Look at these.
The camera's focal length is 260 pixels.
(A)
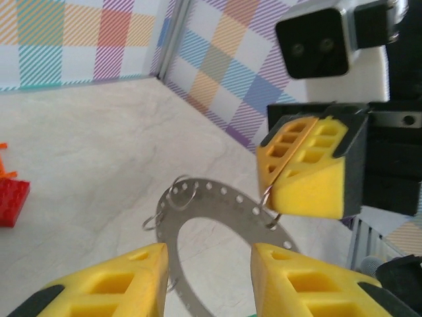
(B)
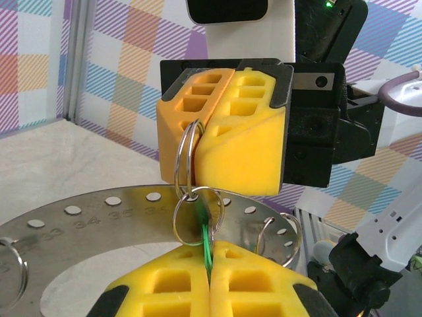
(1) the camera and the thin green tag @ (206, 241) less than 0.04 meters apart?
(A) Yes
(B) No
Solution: B
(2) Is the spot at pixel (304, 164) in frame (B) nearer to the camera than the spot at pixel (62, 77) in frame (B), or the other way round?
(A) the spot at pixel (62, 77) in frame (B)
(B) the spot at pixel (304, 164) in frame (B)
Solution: B
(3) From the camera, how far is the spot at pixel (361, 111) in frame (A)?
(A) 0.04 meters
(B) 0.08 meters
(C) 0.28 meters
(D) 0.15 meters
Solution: D
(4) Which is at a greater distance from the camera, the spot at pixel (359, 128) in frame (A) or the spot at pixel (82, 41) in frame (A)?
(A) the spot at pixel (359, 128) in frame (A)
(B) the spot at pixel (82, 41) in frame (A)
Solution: B
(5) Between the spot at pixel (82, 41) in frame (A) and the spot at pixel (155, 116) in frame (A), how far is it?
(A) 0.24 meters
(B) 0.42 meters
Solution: A
